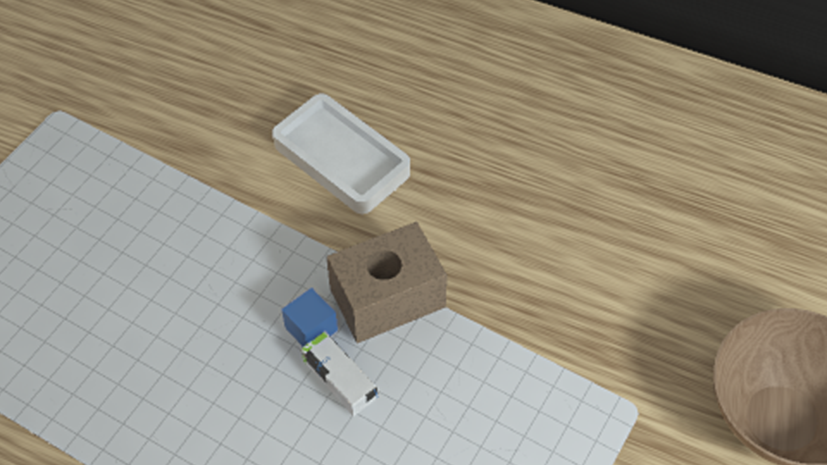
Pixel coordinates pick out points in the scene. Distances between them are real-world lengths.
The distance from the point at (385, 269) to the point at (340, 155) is 12.5 cm.
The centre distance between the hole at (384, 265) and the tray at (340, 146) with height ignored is 13.7 cm.
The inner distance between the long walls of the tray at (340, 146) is 4.7 cm.
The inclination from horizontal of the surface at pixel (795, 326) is 68°.
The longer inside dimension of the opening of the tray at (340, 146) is 9.3 cm.
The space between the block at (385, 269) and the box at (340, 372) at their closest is 1.6 cm.
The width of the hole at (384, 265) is 2.5 cm.
